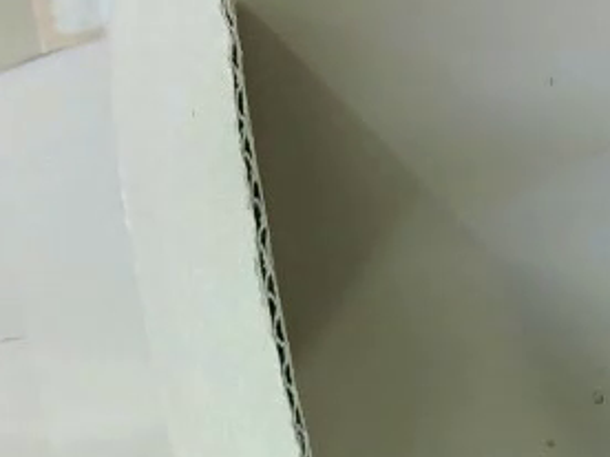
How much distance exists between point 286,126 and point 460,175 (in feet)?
0.240

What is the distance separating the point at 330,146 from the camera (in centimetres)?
31.6

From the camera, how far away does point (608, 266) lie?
282 millimetres

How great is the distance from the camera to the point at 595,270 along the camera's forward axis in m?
0.284

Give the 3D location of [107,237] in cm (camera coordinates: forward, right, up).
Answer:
(34.6, -8.7, -0.2)

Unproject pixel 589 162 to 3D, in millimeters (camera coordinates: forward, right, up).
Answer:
(284, 105, 27)

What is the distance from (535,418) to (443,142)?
11.3cm

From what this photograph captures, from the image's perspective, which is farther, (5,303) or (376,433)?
(5,303)

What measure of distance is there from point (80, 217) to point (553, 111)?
0.206m

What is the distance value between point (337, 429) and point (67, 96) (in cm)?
19.1

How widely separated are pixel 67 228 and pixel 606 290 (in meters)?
0.232

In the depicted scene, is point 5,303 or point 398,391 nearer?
point 398,391

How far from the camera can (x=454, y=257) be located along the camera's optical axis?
0.988ft

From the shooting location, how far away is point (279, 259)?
0.324m

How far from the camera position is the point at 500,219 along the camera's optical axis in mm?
295

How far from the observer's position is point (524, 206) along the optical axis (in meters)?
0.292

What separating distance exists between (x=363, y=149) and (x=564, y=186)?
0.259ft

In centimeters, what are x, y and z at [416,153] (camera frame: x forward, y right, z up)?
(30.5, 4.2, 2.9)

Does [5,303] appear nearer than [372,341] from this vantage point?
No

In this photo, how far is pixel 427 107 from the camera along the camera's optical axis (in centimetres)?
30.4

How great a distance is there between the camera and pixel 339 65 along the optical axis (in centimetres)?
31.4
